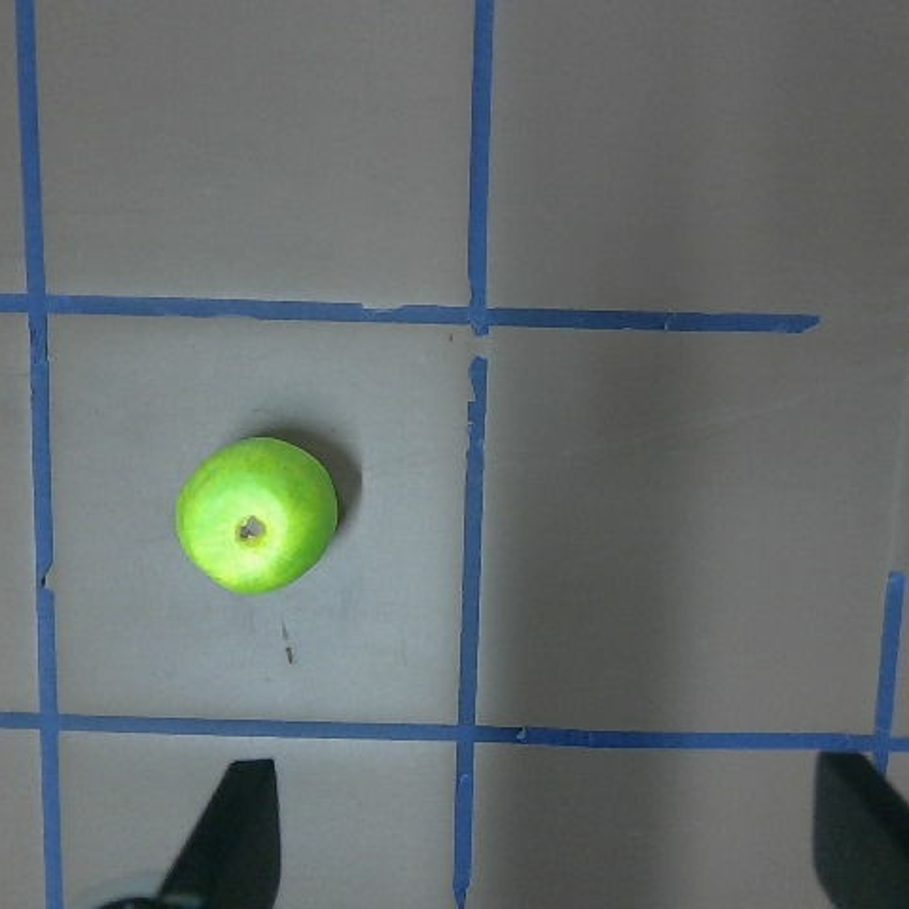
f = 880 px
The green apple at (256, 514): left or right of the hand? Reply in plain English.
left
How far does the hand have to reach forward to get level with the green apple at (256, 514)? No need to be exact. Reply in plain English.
Around 26cm forward.
